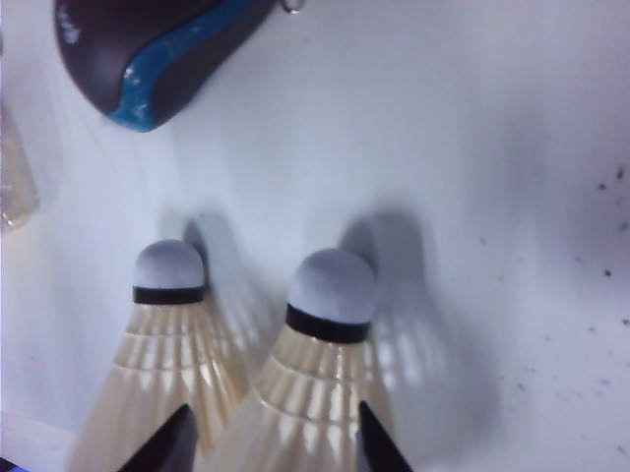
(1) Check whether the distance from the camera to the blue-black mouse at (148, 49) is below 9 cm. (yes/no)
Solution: no
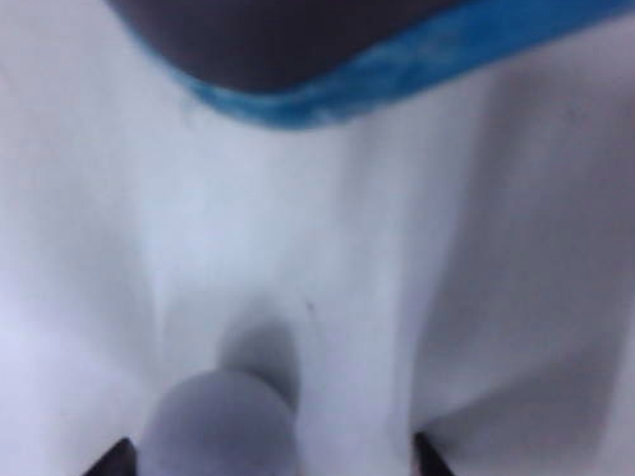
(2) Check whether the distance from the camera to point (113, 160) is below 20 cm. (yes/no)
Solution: yes
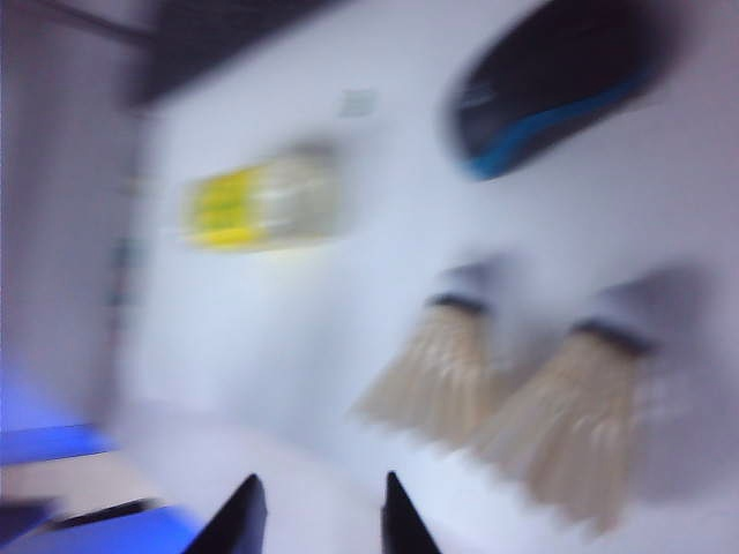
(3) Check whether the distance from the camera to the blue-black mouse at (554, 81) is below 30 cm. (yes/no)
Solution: yes
